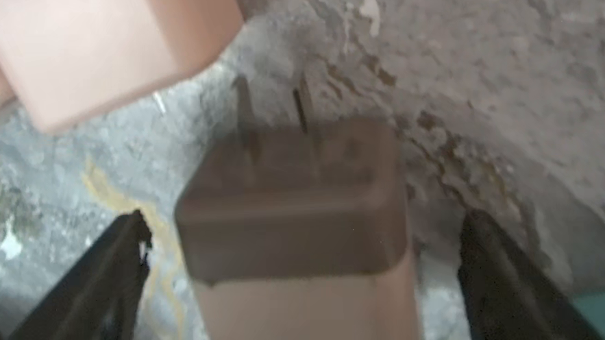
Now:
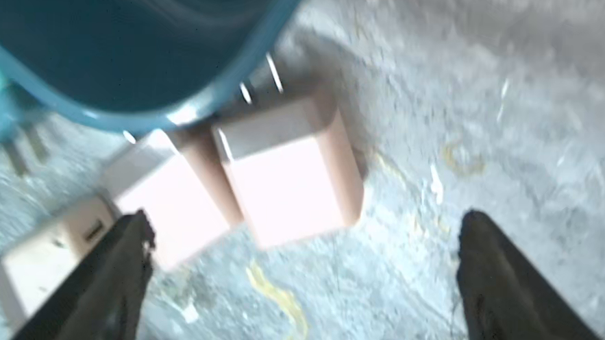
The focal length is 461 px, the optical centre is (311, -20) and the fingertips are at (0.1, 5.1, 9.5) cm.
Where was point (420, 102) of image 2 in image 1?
out of view
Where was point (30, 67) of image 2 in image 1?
out of view
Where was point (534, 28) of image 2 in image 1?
out of view
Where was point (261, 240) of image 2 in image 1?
[42, 111]
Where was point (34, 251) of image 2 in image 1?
out of view
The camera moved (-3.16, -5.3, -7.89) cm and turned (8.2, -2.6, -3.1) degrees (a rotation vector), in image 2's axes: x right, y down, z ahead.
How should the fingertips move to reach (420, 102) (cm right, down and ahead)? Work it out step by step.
In image 1: out of view, so can't triangulate
Depth by eye ≈ 17.5 cm
Right of the camera ≈ 4.2 cm
Down from the camera ≈ 4.3 cm
From the fingertips = (right, down, depth) - fingertips = (4.2, 4.3, 17.5) - (0.1, 5.1, 9.5) = (4.1, -0.8, 8.0) cm
Would the fingertips close on that exact spot? no
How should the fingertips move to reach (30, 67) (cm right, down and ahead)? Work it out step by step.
In image 1: out of view, so can't triangulate
Depth by eye ≈ 13.9 cm
Right of the camera ≈ -8.5 cm
Down from the camera ≈ 2.4 cm
From the fingertips = (right, down, depth) - fingertips = (-8.5, 2.4, 13.9) - (0.1, 5.1, 9.5) = (-8.6, -2.7, 4.4) cm
Would the fingertips close on that exact spot? no
